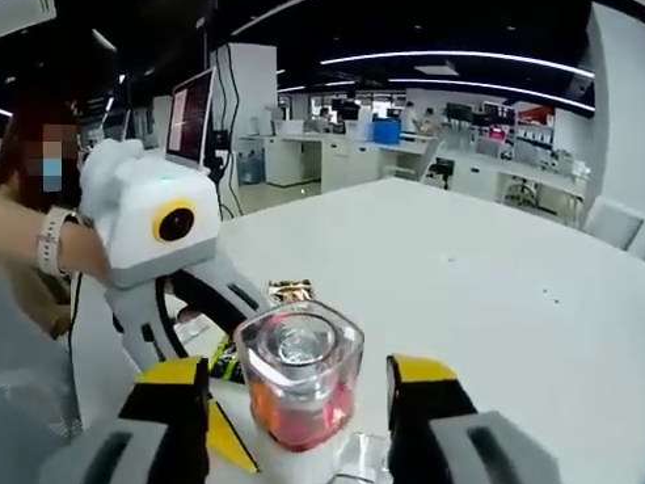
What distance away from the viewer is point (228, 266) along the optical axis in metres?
0.184

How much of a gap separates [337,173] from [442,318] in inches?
110.11

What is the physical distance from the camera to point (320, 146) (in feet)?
12.549

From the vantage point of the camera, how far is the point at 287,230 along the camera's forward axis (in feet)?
1.981

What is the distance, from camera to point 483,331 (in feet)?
1.002

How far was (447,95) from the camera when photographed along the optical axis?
189.33 inches

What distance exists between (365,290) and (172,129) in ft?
2.409

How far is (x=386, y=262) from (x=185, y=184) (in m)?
0.396

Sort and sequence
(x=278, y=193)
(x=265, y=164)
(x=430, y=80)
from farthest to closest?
(x=430, y=80), (x=265, y=164), (x=278, y=193)

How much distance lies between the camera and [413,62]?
460.9 centimetres

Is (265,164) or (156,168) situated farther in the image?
(265,164)

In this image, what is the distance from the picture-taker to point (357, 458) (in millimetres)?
153

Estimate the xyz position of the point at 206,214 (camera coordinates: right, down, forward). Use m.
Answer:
(-0.067, -0.016, 0.149)

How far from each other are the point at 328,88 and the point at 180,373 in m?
6.155

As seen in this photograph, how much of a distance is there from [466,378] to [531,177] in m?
2.337

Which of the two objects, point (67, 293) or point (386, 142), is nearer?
point (67, 293)

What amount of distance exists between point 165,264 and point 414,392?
0.475ft

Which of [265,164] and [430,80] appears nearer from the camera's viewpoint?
[265,164]

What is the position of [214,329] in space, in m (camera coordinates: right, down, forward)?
(-0.132, 0.110, 0.311)

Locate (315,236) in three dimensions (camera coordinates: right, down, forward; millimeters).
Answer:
(-15, -11, 571)

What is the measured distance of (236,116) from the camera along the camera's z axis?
400.6 cm

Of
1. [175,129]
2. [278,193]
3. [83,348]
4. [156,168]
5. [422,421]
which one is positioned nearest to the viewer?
[422,421]

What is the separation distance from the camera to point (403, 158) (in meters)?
2.754
